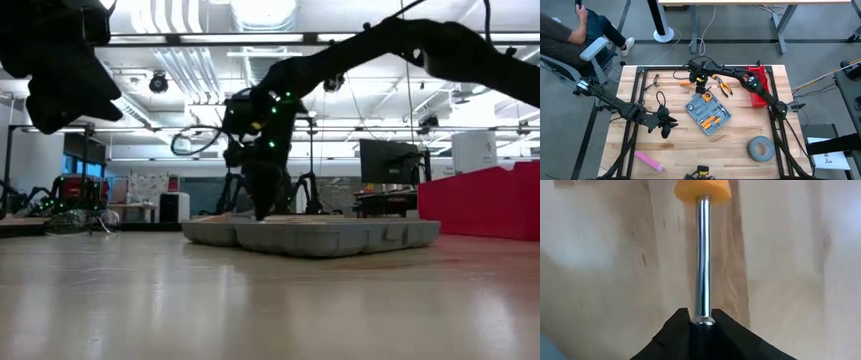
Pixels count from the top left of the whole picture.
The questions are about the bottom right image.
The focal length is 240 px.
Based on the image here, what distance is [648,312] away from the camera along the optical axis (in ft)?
0.42

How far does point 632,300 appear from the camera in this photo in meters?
0.13

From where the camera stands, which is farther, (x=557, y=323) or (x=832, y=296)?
(x=832, y=296)

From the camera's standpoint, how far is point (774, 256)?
0.452 ft

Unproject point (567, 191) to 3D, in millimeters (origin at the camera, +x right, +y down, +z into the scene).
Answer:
(-66, -39, 118)

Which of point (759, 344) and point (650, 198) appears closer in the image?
point (759, 344)

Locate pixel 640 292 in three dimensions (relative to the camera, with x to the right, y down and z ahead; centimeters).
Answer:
(-3.2, 1.2, 12.8)

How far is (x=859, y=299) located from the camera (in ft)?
0.49

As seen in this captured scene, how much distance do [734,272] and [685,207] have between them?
0.143ft

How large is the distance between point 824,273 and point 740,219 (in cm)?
5.9

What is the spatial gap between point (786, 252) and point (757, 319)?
0.134 feet

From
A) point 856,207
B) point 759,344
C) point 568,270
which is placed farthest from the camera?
point 856,207

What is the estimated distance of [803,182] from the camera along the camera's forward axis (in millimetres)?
137

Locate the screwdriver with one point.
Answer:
(701, 237)

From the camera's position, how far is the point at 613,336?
5.03 inches

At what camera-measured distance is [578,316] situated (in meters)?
0.12

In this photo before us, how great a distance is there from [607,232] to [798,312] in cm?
11.6

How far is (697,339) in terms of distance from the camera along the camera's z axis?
8.6cm
